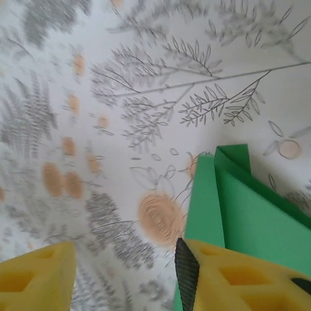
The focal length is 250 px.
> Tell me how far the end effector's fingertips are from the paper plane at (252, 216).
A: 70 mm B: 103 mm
A
